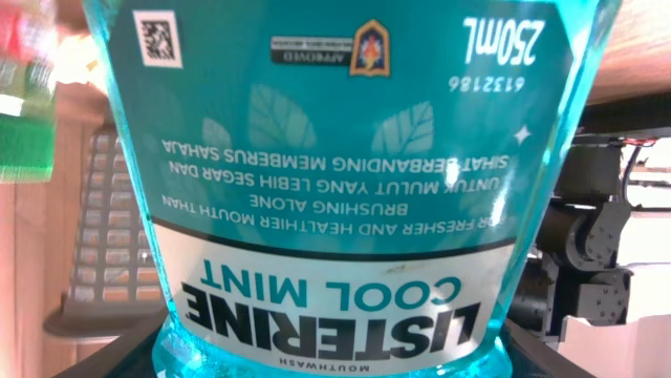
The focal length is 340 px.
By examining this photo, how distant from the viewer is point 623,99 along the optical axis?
0.295m

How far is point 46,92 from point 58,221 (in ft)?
2.410

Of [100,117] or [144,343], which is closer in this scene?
[144,343]

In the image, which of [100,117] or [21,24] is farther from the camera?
[100,117]

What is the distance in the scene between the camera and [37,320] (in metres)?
0.683

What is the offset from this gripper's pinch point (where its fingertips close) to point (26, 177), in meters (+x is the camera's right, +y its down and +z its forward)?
(-0.121, -0.039, 0.039)

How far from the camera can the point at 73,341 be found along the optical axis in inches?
14.84

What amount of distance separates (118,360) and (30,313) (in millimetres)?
863

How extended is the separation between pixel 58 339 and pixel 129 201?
0.169 metres

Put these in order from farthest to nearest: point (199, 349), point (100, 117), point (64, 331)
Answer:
point (100, 117)
point (64, 331)
point (199, 349)

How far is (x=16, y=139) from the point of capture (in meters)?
0.121

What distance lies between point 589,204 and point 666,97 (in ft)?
0.356

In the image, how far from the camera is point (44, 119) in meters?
0.134

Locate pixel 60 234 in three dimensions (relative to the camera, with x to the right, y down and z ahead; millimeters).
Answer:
(-571, 98, 707)

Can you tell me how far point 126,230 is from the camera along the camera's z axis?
0.405 metres

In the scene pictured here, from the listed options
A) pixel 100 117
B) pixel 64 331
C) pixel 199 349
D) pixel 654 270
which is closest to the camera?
pixel 199 349

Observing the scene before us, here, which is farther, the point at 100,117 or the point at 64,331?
the point at 100,117

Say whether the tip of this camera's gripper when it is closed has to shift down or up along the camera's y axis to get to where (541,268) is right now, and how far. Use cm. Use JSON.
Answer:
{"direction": "down", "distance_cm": 4.4}

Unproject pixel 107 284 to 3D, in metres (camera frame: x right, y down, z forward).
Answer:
(-0.266, 0.114, 0.399)

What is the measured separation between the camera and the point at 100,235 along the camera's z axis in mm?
401

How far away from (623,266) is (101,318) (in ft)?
1.865

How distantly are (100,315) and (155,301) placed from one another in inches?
2.44

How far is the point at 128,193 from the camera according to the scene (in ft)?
1.342

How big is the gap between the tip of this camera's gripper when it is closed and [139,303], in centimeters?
39.7

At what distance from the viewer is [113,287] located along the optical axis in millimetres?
400

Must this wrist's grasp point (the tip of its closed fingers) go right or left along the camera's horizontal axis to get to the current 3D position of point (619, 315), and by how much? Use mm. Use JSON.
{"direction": "right", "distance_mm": 281}

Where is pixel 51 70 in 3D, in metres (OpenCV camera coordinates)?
(-0.115, -0.048, 0.138)
